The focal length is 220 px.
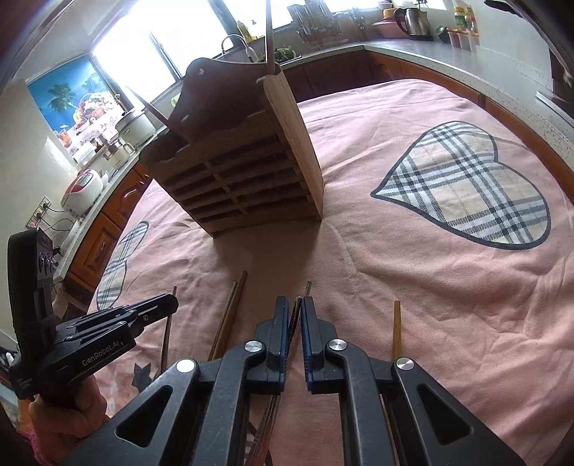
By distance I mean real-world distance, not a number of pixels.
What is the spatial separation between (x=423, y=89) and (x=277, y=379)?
0.507 metres

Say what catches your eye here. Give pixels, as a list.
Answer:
- dark chopstick (297, 308)

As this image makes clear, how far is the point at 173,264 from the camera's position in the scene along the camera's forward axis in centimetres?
25.8

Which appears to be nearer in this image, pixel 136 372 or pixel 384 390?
pixel 384 390

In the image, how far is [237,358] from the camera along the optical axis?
7.0cm

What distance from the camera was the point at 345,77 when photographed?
916mm

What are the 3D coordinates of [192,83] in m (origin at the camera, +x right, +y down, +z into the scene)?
(-0.098, -0.160, 0.158)

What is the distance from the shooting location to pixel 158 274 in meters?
0.261

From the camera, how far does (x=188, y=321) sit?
197 millimetres

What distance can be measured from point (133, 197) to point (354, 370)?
4.521ft

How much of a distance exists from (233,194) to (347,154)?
15.1 cm

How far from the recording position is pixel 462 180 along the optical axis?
0.163m

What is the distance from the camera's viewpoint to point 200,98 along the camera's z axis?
170 millimetres

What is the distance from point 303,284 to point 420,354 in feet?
0.342

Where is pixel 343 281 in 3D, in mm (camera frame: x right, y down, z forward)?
(39, 27, 164)

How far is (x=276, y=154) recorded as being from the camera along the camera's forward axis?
158 millimetres

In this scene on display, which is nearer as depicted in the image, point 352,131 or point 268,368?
point 268,368

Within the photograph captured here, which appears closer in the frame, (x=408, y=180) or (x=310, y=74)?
(x=408, y=180)
